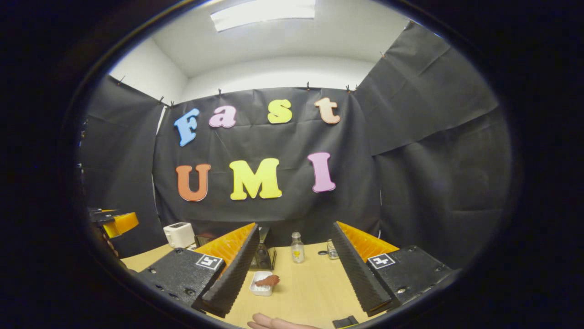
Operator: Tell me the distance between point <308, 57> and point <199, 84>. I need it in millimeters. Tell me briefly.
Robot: The Euclidean distance from point <308, 57> to point <199, 84> measures 1464 millimeters.
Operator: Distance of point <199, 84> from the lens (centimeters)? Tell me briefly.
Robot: The depth of point <199, 84> is 122.5 centimeters.
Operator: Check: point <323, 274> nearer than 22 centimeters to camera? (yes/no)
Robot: No
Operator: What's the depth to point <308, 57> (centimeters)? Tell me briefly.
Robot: The camera sees point <308, 57> at a depth of 143.6 centimeters.
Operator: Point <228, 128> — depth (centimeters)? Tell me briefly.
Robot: Along the camera's viewing axis, point <228, 128> is 101.2 centimeters out.
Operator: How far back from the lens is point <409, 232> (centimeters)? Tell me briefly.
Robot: The depth of point <409, 232> is 59.4 centimeters.
